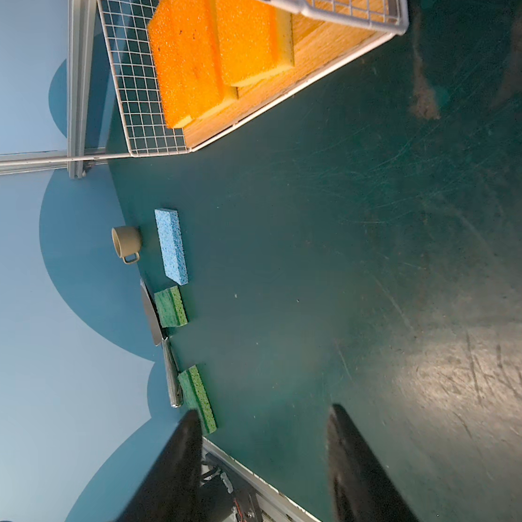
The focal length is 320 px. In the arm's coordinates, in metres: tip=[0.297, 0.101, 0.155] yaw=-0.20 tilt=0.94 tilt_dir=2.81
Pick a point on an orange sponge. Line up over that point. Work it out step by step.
Orange sponge: at (253, 25)
Where the gripper would land: (473, 289)
Error right in the image ≈ -0.164 m
Error up in the image ≈ 0.142 m
Image right, in the arm's axes = (cos(yaw), sin(yaw)) = (cos(-0.20), sin(-0.20)) = (0.980, -0.199)
Image up, in the arm's axes = (-sin(yaw), cos(yaw)) = (0.199, 0.980)
Move = error right × image right + error up × image up = -0.164 × (0.980, -0.199) + 0.142 × (0.199, 0.980) = (-0.132, 0.172) m
Goal = tip + move = (0.297, 0.101) + (-0.132, 0.172) = (0.165, 0.273) m
Distance to move = √((-0.132)² + 0.172²) = 0.217 m
Lined up already (within 0.02 m)? 0.217 ≥ 0.02, so no
